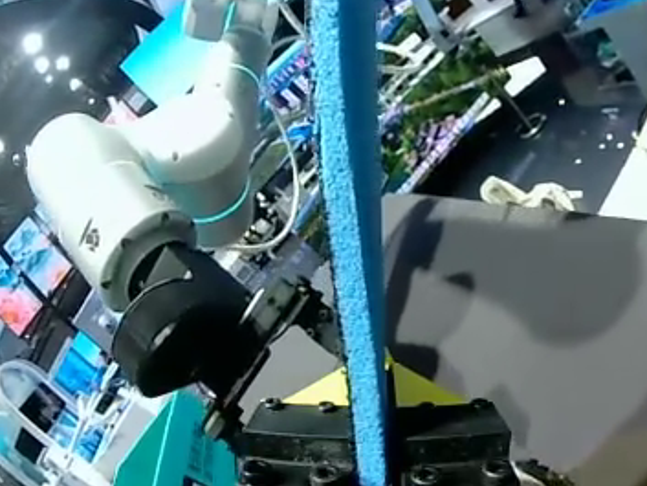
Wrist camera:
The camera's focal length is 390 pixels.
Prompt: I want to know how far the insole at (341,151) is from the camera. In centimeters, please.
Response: 6

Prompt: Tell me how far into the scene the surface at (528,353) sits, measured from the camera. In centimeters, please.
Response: 30

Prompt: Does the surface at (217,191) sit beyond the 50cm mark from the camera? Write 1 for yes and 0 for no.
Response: 0

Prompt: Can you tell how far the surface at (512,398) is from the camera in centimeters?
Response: 28

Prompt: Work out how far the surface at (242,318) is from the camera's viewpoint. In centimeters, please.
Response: 23

